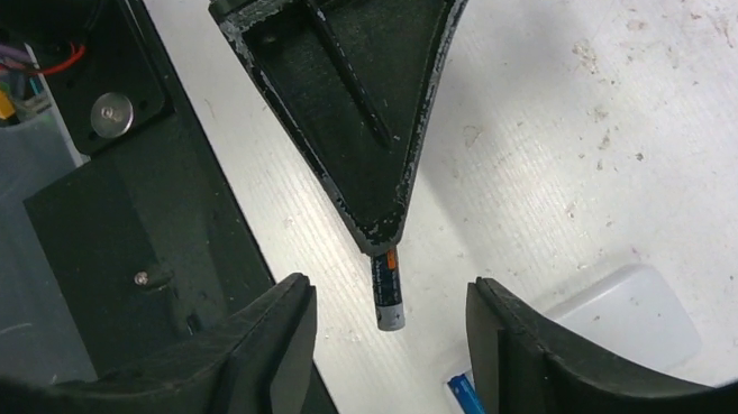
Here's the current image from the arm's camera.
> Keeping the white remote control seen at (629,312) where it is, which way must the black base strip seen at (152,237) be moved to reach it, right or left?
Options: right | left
right
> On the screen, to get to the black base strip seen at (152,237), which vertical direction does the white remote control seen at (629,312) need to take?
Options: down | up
up
